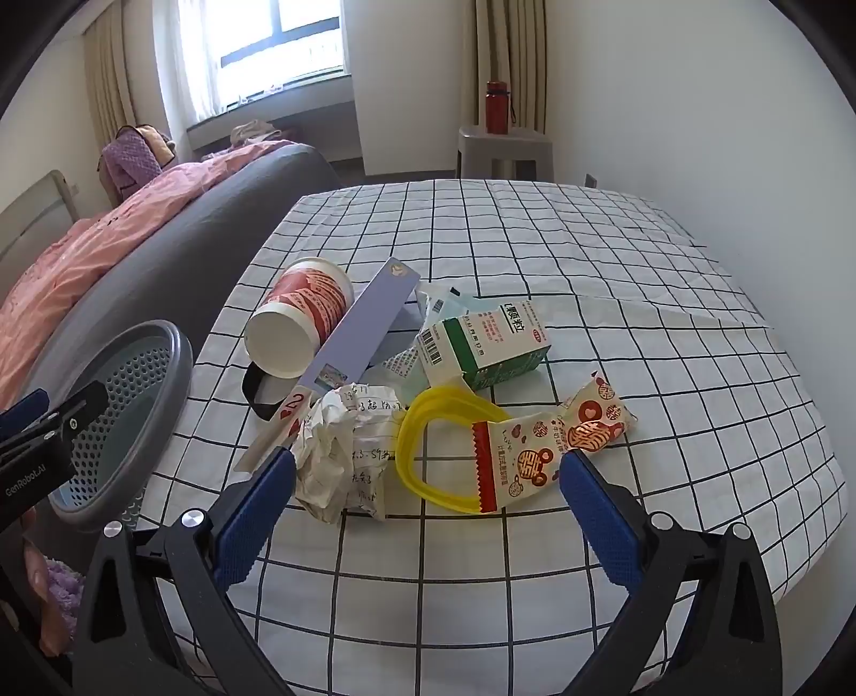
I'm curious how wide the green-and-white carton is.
Approx. 4.8 cm

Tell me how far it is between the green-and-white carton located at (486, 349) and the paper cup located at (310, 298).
Approx. 12.1 cm

